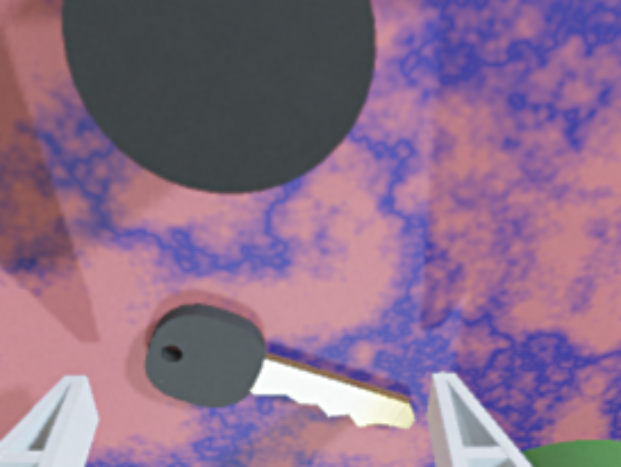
Tell me the distance between the cap located at (219, 28) and the key located at (244, 365). I need it in inches. Roughly is fine. -> 3 inches.
Need depth of the key located at (244, 365) from the camera. I need it in inches. Roughly is fine. -> 5 inches.
The spot at (547, 427) or the cap located at (219, 28): which one is farther away from the camera? -> The spot at (547, 427).
how far apart the spot at (255, 233) and the spot at (567, 279)
I need it in inches. Roughly is fine. -> 2 inches.
Need depth of the spot at (456, 87) from the camera. I need it in inches. Roughly is fine. -> 4 inches.
